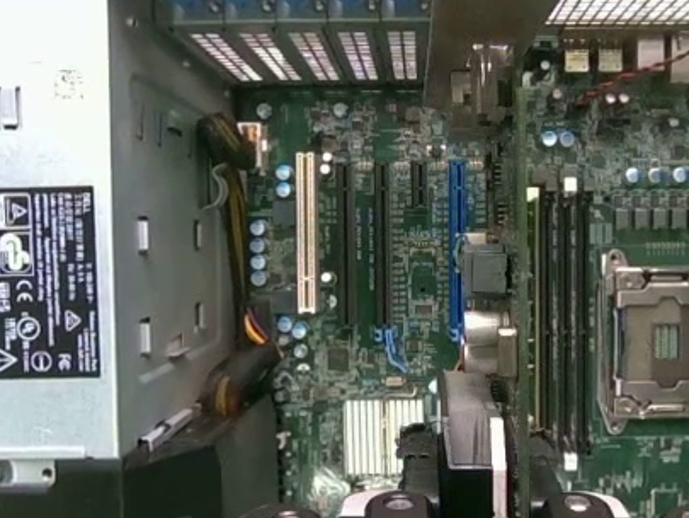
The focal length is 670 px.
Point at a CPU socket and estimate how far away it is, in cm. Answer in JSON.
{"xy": [666, 317], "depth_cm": 37.1}
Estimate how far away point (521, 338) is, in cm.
12.7
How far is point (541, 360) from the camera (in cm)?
37.1
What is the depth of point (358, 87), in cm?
36.9
